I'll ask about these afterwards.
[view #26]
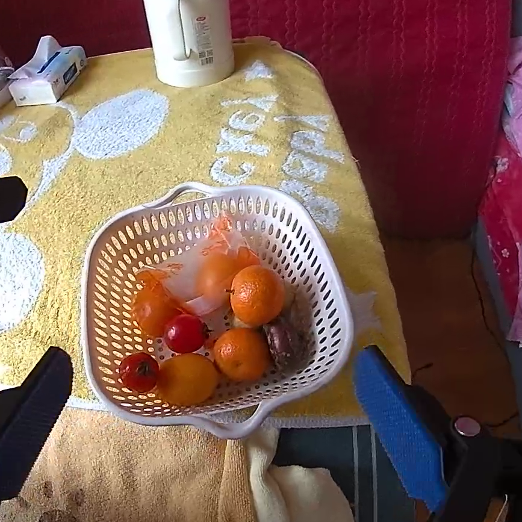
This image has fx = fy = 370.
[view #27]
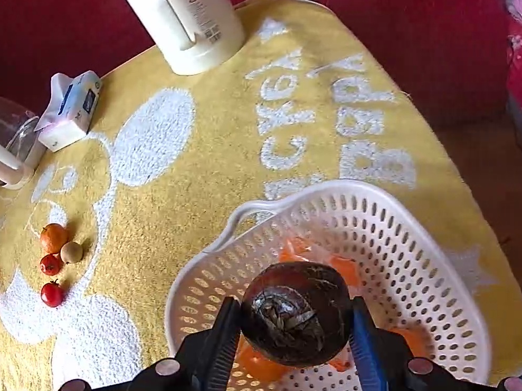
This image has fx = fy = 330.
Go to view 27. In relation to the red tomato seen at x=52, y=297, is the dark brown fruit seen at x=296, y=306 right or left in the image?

right

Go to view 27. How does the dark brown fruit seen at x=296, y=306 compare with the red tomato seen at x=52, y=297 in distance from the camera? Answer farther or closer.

closer

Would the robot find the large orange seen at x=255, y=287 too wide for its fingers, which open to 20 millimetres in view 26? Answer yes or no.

yes

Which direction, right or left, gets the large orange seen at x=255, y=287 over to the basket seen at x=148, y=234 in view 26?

left

